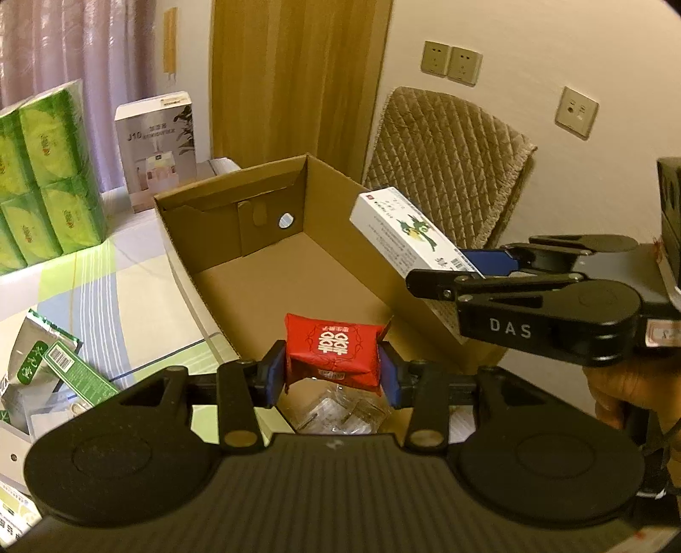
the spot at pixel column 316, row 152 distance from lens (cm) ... 84
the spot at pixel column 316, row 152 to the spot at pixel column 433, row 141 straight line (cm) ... 33
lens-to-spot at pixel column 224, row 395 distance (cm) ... 8
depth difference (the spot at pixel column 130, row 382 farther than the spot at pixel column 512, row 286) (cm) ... 13
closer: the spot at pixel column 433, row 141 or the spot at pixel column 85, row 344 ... spot at pixel column 85, row 344
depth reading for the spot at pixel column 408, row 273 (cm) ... 20
